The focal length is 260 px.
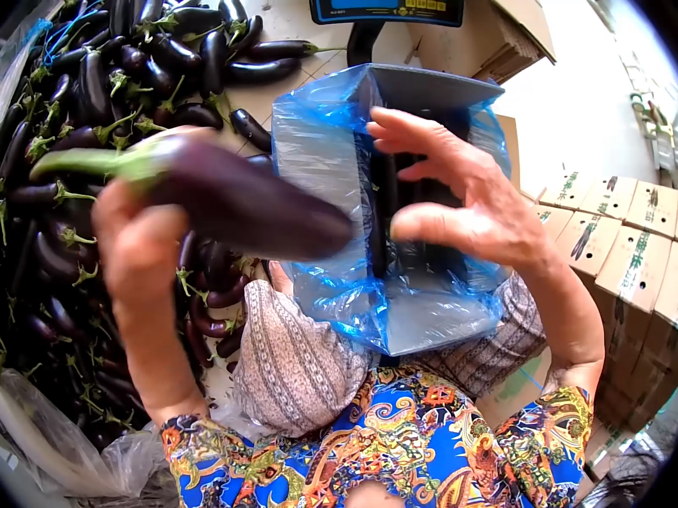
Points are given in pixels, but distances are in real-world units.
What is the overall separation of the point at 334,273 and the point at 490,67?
42.6cm

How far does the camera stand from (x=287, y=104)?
0.866ft

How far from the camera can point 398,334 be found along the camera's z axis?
0.304 meters

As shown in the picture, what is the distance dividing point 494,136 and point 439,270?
257 millimetres

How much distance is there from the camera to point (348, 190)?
0.313m

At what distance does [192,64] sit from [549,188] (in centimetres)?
113.5

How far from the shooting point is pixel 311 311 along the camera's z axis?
33.5 cm

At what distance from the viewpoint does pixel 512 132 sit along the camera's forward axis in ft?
1.037

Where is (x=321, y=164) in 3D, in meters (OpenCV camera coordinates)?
(-0.020, -0.105, 0.292)

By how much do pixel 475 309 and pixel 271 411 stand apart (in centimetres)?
28.7

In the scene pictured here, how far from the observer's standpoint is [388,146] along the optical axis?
0.682ft

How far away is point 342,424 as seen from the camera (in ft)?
0.875

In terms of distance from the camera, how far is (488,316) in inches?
11.65

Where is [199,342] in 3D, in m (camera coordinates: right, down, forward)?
(-0.387, 0.247, 0.619)

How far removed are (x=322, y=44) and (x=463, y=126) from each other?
72.3cm

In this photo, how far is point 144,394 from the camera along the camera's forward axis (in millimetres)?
215

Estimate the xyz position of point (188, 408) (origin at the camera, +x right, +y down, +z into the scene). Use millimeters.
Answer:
(-189, 199, 247)
